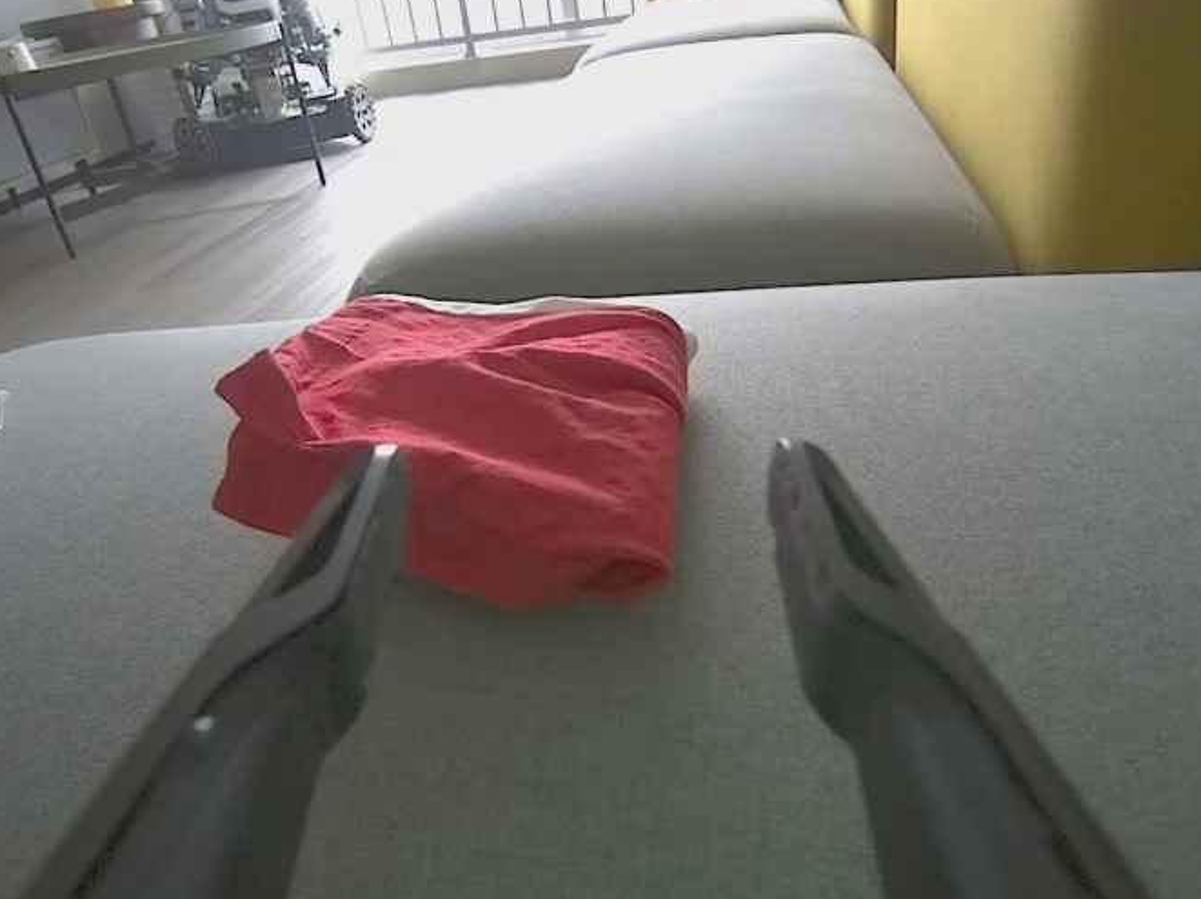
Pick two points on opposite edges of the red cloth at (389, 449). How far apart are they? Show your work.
Real size ≈ 14.8 cm
Opposite edges: (229, 443), (677, 462)
Apparent size = √((677 − 229)² + (462 − 443)²) = 448 px
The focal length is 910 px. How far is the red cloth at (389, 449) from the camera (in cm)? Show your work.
Depth = focal length × real size ÷ apparent size = 910 × 14.8 ÷ 448 = 30.1 cm
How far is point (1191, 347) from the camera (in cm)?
38.1
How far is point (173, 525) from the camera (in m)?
0.365
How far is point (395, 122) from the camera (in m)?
3.157
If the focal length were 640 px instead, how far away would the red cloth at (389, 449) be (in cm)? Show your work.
Depth = focal length × real size ÷ apparent size = 640 × 14.8 ÷ 448 = 21.1 cm
